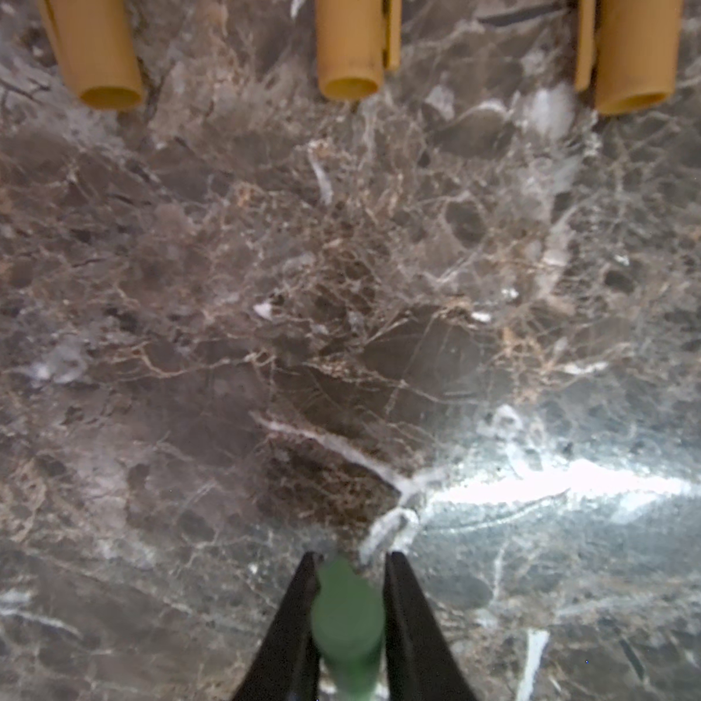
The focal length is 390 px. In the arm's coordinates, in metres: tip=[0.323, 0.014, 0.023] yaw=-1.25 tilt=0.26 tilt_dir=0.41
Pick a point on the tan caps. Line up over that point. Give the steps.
Tan caps: pixel (352, 54)
Going straight down, the gripper lands at: (348, 530)
Error right in the picture ≈ 0.001 m
Error up in the picture ≈ 0.106 m
Picture right, in the arm's axes = (cos(yaw), sin(yaw)) = (cos(-1.25), sin(-1.25)) = (0.315, -0.949)
Picture up, in the arm's axes = (-sin(yaw), cos(yaw)) = (0.949, 0.315)
Move = error right × picture right + error up × picture up = 0.001 × (0.315, -0.949) + 0.106 × (0.949, 0.315) = (0.101, 0.032) m
Goal = tip + move = (0.323, 0.014) + (0.101, 0.032) = (0.424, 0.046) m
Distance to move = √(0.101² + 0.032²) = 0.106 m
Lined up before moving (within 0.02 m)? 0.106 ≥ 0.02, so no
